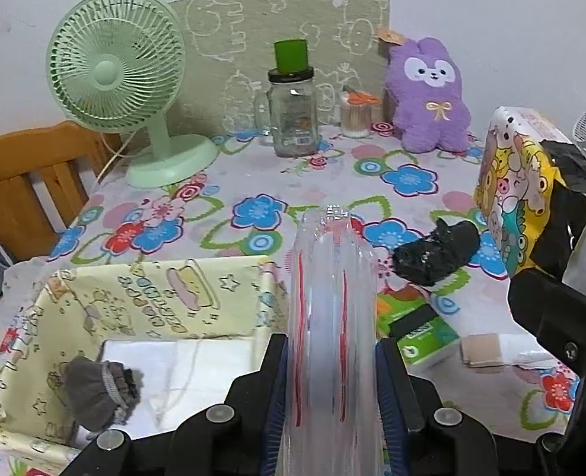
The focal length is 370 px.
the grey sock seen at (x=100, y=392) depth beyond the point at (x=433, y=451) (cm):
17
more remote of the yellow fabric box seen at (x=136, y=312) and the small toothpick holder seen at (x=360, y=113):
small toothpick holder
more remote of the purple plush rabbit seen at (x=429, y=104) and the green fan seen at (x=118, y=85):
purple plush rabbit
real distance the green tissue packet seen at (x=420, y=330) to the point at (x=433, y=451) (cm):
22
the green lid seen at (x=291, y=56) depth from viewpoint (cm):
50
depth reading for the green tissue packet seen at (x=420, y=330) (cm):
27
